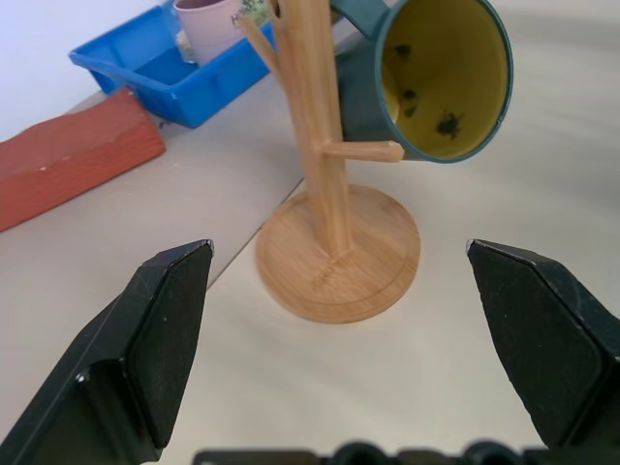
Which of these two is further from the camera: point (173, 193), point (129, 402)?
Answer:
point (173, 193)
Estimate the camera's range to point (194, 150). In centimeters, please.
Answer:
around 42.8 cm
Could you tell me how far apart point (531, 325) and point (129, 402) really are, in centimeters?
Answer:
around 7.6 cm
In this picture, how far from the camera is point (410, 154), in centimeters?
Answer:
around 18.6 cm
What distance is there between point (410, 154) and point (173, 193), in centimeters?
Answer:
around 27.3 cm
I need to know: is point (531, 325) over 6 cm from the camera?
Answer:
yes
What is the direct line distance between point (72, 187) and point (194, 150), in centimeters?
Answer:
around 13.3 cm
